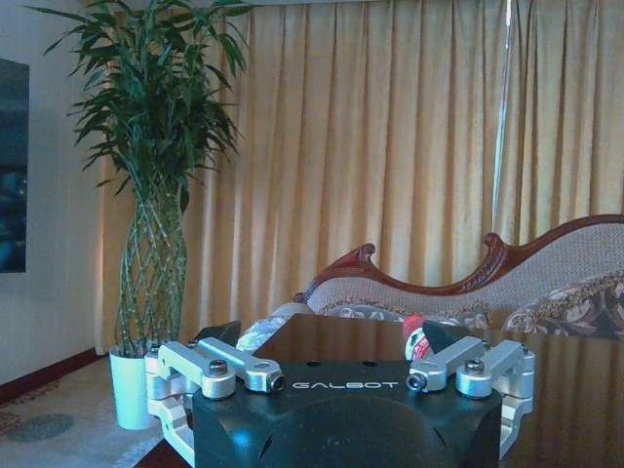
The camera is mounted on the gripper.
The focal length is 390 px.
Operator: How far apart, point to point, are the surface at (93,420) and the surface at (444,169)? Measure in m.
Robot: 2.26 m.
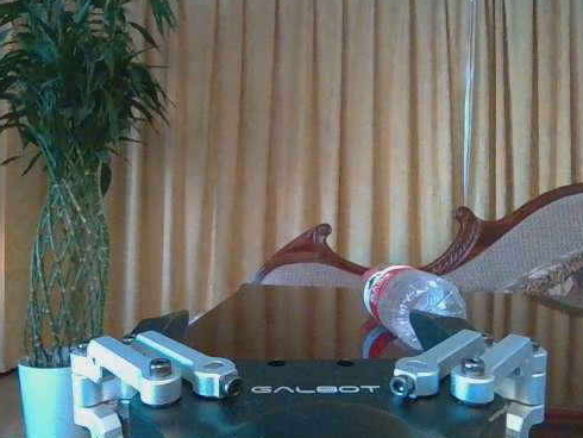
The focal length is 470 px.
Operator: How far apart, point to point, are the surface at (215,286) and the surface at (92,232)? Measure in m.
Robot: 0.80 m.
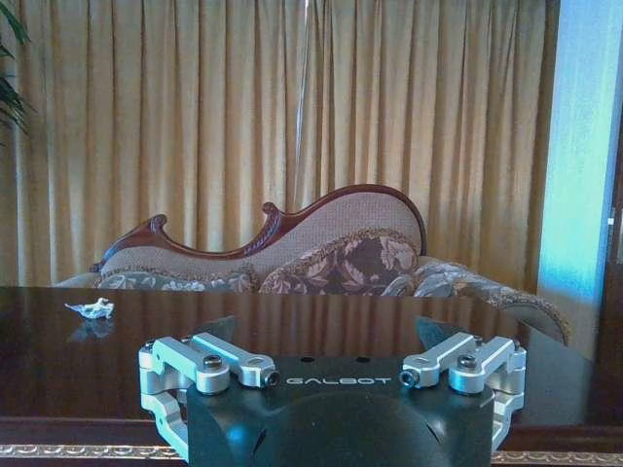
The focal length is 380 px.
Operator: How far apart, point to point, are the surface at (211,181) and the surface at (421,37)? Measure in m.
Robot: 1.62 m.
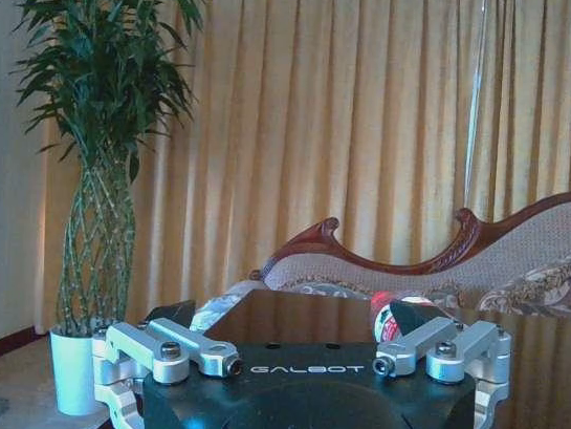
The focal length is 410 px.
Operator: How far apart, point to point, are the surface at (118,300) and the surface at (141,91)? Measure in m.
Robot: 0.94 m.
